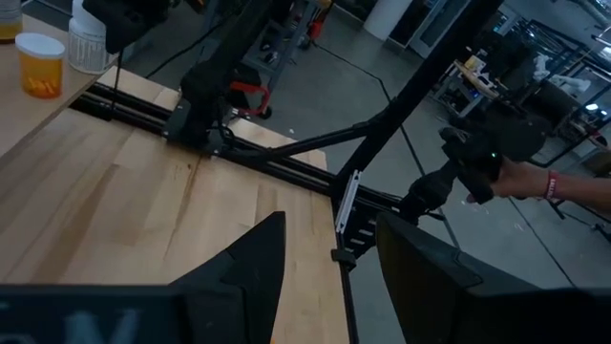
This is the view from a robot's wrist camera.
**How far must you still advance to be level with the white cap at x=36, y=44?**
11.6 inches

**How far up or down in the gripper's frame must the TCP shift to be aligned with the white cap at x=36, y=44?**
up 3.0 inches

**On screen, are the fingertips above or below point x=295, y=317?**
above

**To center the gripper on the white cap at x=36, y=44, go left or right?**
left

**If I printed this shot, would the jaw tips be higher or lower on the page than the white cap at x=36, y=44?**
lower

